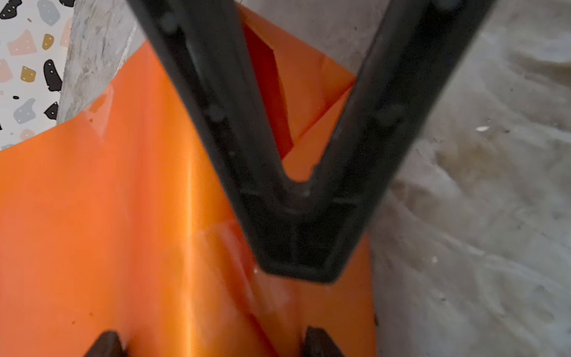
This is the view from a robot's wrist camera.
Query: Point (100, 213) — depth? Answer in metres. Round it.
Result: 0.11 metres
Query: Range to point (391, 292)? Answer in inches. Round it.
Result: 5 inches
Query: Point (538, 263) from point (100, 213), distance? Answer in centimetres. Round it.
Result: 12 centimetres
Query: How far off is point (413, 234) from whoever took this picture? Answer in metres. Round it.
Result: 0.13 metres
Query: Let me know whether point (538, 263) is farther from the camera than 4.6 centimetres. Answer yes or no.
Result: yes
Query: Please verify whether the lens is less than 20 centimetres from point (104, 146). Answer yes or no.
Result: yes
